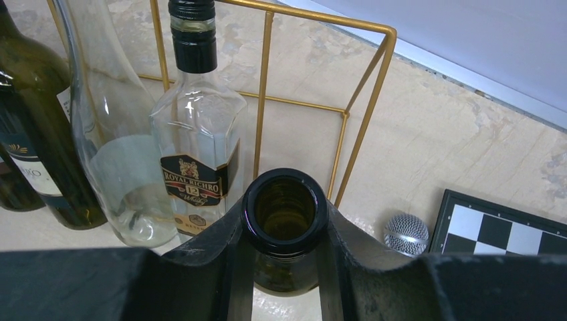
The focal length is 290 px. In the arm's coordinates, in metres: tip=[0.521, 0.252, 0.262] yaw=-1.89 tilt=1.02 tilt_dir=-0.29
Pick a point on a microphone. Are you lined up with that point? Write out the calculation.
Microphone: at (406, 234)
Where the gripper would land if lowered straight down: (285, 216)
Offset right in the image ≈ 0.127 m
Offset up in the image ≈ -0.014 m
Image right, in the arm's axes = (cos(yaw), sin(yaw)) = (cos(-1.89), sin(-1.89)) = (-0.314, -0.949)
Image up, in the arm's axes = (-sin(yaw), cos(yaw)) = (0.949, -0.314)
Move = offset right × image right + offset up × image up = 0.127 × (-0.314, -0.949) + (-0.014) × (0.949, -0.314) = (-0.053, -0.116) m
Target = tip + move = (0.521, 0.252) + (-0.053, -0.116) = (0.468, 0.136) m
Distance to move = √((-0.053)² + (-0.116)²) = 0.128 m
Lined up (within 0.02 m)? 0.128 ≥ 0.02, so no
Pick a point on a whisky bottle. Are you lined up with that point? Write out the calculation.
Whisky bottle: at (196, 168)
Where the gripper would land if lowered straight down: (285, 216)
Offset right in the image ≈ -0.077 m
Offset up in the image ≈ 0.042 m
Image right, in the arm's axes = (cos(yaw), sin(yaw)) = (cos(-1.89), sin(-1.89)) = (-0.314, -0.949)
Image up, in the arm's axes = (-sin(yaw), cos(yaw)) = (0.949, -0.314)
Move = offset right × image right + offset up × image up = -0.077 × (-0.314, -0.949) + 0.042 × (0.949, -0.314) = (0.064, 0.060) m
Target = tip + move = (0.521, 0.252) + (0.064, 0.060) = (0.585, 0.312) m
Distance to move = √(0.064² + 0.060²) = 0.088 m
Lined up (within 0.02 m)? 0.088 ≥ 0.02, so no
